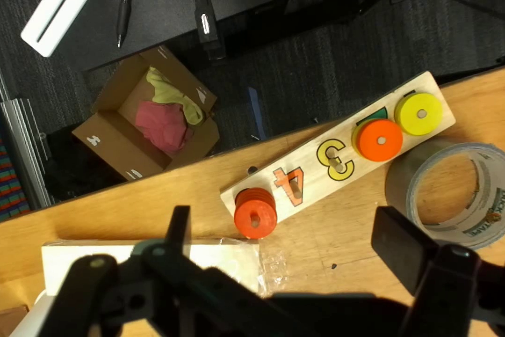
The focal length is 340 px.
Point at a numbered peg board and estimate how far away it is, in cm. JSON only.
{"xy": [324, 164], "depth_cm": 33.1}
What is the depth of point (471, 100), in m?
0.302
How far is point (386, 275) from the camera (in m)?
0.349
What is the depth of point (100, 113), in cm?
109.1
